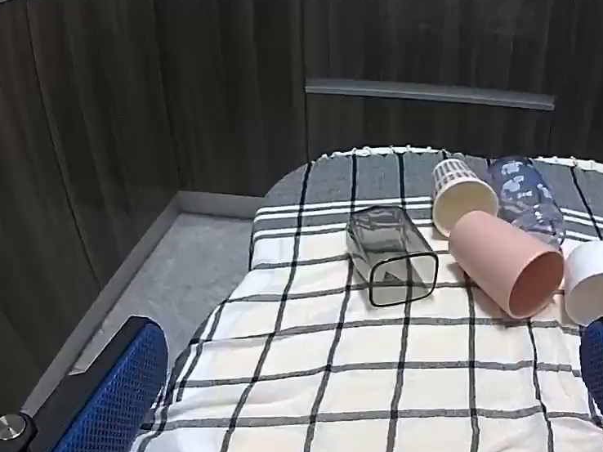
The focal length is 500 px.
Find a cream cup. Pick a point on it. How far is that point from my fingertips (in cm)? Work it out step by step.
Where the fingertips would meet: at (373, 308), depth: about 13.1 cm
Cream cup: at (463, 194), depth: about 52.8 cm
Ahead = object depth - fingertip depth = 52.8 - 13.1 = 39.7 cm
Right of the fingertips: about 9.5 cm
Down from the fingertips: about -1.7 cm
Distance = sqrt(ahead^2 + right^2 + down^2) = sqrt(39.7^2 + 9.5^2 + (-1.7)^2) = 40.9 cm
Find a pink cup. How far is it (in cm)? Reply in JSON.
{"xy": [508, 266], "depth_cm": 41.8}
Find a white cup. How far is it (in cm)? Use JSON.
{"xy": [598, 282], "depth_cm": 40.4}
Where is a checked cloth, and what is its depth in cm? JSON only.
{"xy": [380, 441], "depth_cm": 32.5}
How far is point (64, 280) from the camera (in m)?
0.83
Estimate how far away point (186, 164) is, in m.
1.30
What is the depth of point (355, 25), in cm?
106.7
